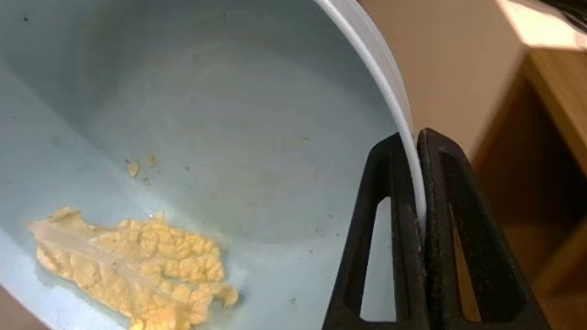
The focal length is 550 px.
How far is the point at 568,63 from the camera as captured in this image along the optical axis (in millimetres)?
515

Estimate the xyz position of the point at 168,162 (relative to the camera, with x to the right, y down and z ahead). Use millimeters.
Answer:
(-42, -1, 197)

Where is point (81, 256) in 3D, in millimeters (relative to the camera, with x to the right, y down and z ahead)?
(-66, 29, 182)

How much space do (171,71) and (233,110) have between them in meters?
0.023

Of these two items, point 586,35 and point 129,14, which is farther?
point 586,35

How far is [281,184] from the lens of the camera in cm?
19.0

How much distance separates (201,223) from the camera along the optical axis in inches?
7.98

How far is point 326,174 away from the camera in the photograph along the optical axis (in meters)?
0.180

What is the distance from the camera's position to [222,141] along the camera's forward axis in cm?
19.1

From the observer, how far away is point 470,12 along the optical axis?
65.6 cm

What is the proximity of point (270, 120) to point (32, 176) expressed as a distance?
0.074 metres

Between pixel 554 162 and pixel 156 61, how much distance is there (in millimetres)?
565

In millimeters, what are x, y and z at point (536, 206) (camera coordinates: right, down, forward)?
(323, 55, 686)

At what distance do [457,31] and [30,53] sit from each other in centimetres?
62.4

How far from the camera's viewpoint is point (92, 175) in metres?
0.192

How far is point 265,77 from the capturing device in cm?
17.2

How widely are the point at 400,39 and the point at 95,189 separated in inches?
30.89

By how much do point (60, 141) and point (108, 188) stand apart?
22 mm

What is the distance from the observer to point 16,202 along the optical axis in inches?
6.97

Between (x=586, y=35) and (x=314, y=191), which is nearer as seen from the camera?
(x=314, y=191)
